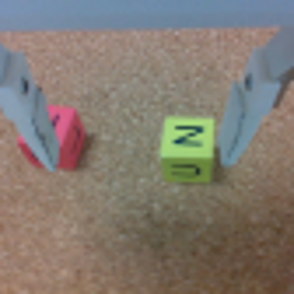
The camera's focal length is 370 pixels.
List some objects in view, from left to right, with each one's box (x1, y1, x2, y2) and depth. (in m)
- red letter cube: [18, 105, 88, 168], 0.272 m
- yellow-green letter cube: [161, 116, 214, 182], 0.247 m

